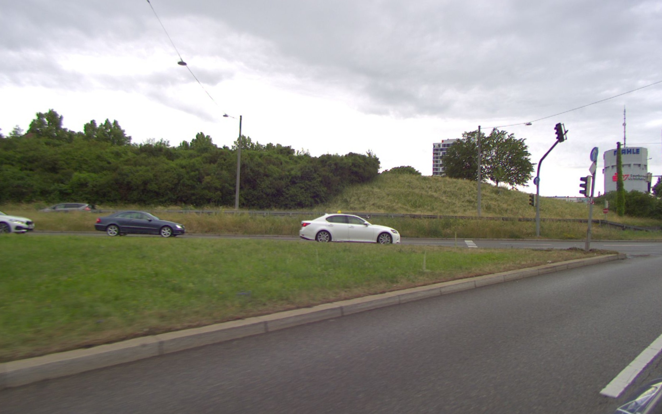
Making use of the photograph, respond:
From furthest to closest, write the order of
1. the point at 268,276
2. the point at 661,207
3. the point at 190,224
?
the point at 661,207
the point at 190,224
the point at 268,276

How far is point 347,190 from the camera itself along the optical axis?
169ft

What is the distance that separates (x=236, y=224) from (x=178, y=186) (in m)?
18.9

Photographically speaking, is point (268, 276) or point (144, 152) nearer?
point (268, 276)

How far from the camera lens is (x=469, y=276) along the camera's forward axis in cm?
892

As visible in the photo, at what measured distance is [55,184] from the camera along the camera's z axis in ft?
134

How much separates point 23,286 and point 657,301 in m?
11.0

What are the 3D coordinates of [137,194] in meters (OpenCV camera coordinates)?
(-21.18, -1.33, 42.20)

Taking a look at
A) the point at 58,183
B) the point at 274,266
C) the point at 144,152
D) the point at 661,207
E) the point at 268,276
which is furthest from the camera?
the point at 661,207

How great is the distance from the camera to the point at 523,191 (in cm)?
5905

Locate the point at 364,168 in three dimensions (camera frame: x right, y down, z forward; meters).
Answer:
(4.70, -5.26, 55.94)

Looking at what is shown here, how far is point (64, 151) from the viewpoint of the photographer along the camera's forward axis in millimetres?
45331

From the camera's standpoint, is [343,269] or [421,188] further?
[421,188]

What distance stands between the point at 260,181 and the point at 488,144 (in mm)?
40200

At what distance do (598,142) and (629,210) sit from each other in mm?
51780

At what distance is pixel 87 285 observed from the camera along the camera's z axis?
250 inches

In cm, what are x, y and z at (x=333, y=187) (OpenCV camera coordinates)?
(34, -234, 4946)

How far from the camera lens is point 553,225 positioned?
2987cm

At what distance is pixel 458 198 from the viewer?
5173 cm

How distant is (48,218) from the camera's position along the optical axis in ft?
83.0

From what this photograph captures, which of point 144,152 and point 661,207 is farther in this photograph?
point 661,207

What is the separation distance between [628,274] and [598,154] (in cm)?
811

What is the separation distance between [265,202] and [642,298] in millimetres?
39900
